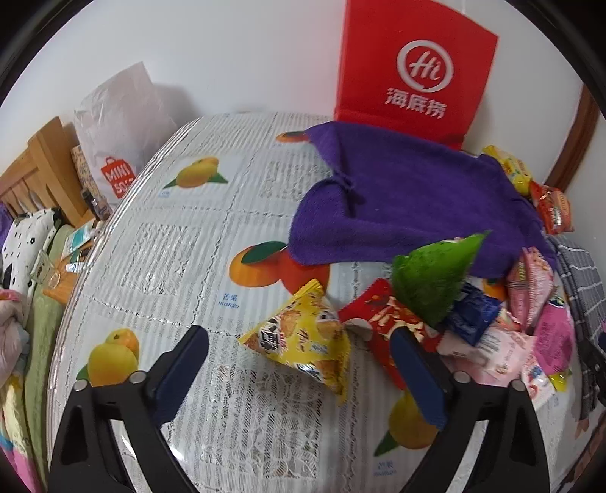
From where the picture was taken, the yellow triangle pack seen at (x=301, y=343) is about 116 mm away.
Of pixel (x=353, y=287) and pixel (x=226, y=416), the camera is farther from pixel (x=353, y=287).
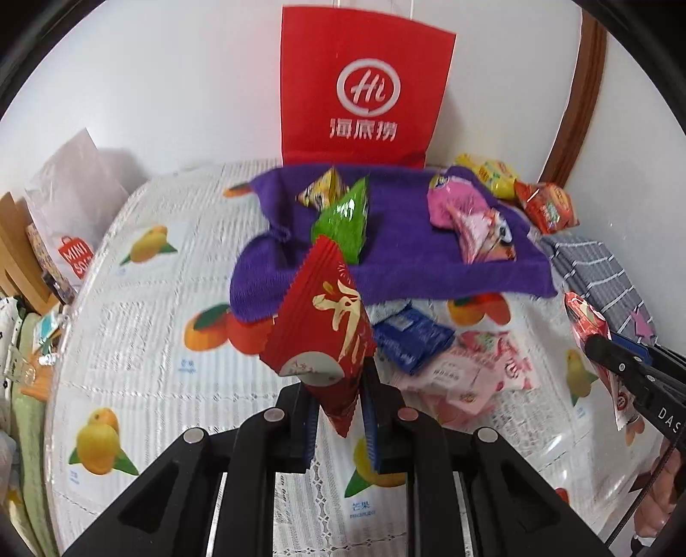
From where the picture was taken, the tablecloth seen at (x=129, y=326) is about 198 mm away.
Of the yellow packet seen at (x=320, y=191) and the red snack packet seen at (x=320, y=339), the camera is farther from the yellow packet.
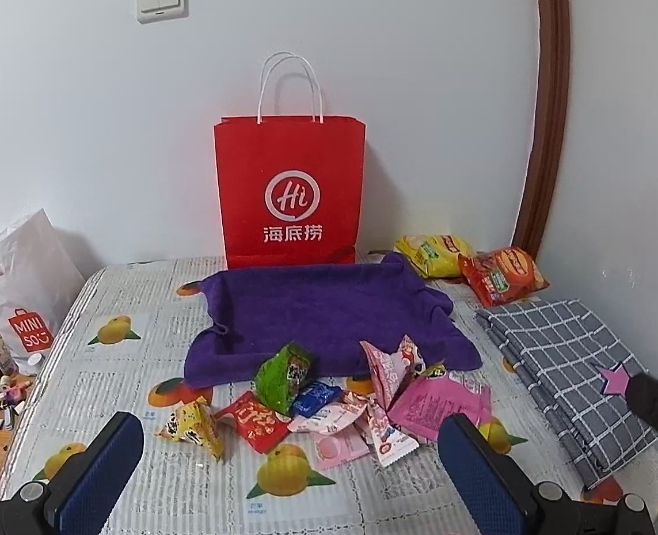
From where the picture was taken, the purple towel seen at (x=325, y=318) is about 522 mm away.
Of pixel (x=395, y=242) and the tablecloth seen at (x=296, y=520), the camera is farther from pixel (x=395, y=242).
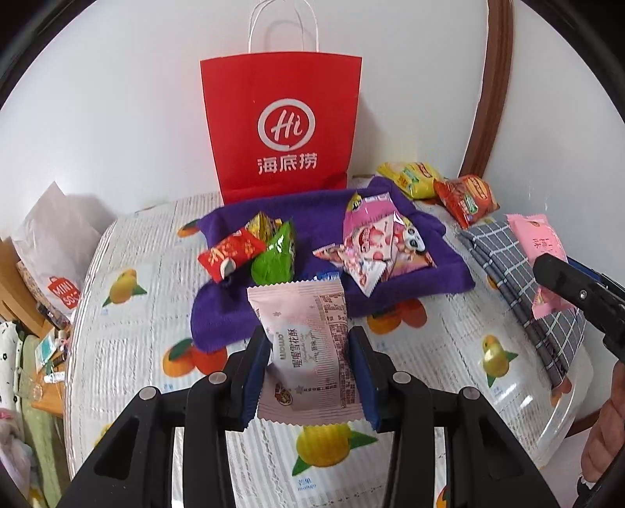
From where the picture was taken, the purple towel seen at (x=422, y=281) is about 283 mm away.
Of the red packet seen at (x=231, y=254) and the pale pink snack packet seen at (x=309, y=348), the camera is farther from the red packet.
